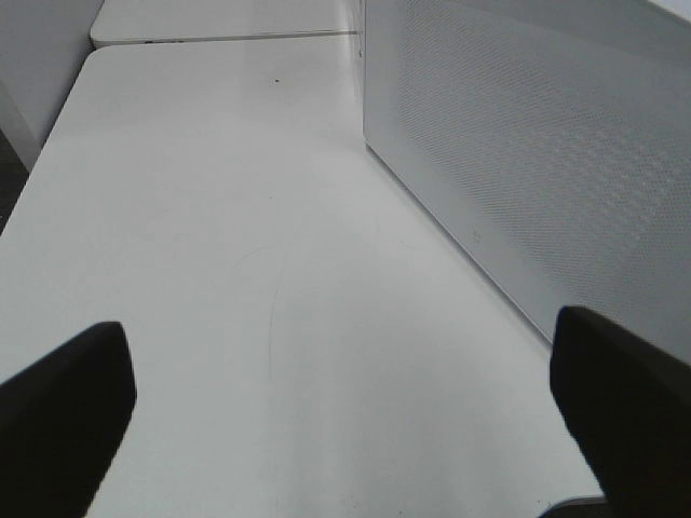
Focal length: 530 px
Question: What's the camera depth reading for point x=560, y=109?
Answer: Roughly 29.4 cm.

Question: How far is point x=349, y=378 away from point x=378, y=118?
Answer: Roughly 24.4 cm.

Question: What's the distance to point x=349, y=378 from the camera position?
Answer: Roughly 38.1 cm.

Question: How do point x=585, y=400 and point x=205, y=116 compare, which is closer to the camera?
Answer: Point x=585, y=400.

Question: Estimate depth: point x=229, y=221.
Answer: Roughly 49.0 cm.

